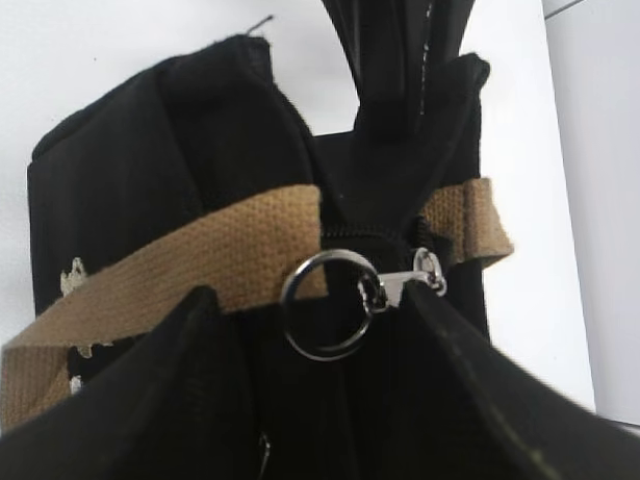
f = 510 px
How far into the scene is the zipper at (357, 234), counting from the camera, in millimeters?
122
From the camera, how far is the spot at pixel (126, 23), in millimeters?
284
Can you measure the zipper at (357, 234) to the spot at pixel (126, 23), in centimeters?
23.3
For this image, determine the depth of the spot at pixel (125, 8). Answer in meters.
0.285
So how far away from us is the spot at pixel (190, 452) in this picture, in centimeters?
9.7
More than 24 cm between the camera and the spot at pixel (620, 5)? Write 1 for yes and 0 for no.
1
